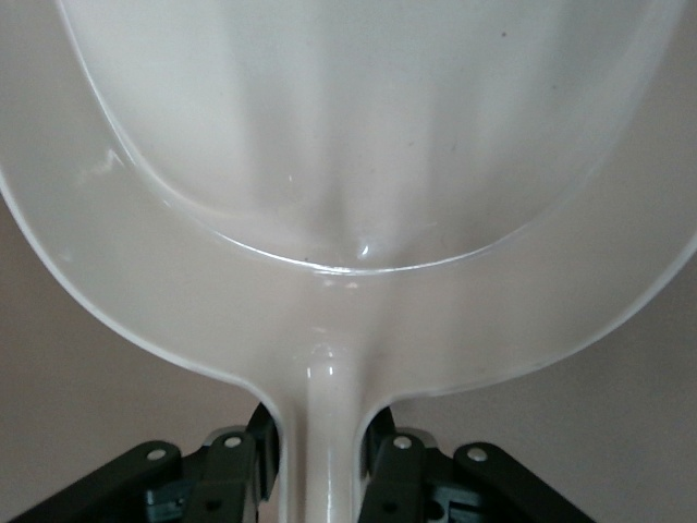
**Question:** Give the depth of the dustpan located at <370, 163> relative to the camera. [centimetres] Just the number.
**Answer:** 17.3

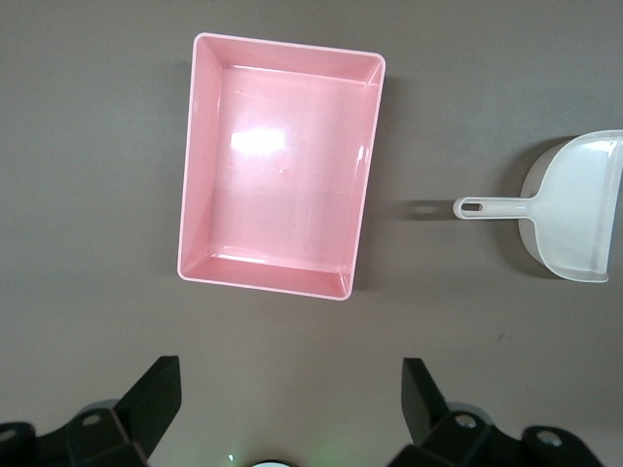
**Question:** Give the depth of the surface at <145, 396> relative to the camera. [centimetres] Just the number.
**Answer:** 12.0

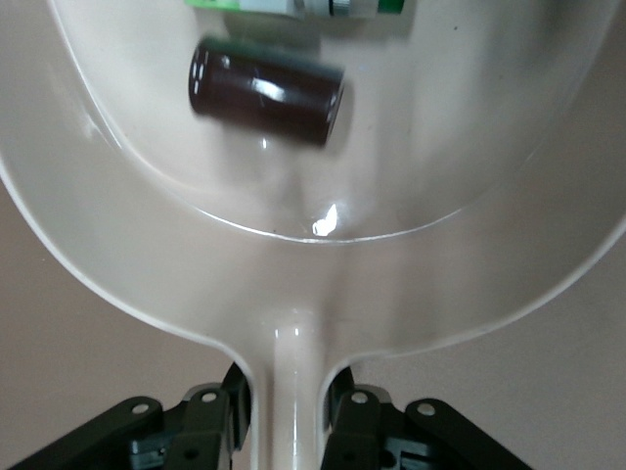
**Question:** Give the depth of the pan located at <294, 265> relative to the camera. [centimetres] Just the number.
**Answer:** 17.9

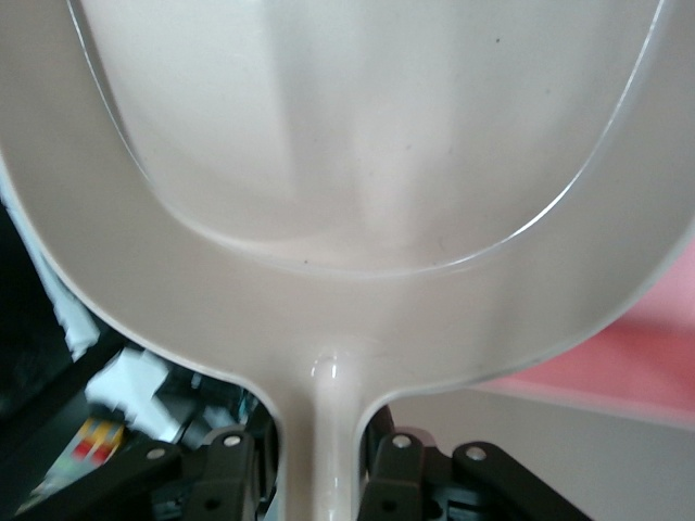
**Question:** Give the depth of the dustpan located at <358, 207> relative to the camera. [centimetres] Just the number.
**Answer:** 18.3

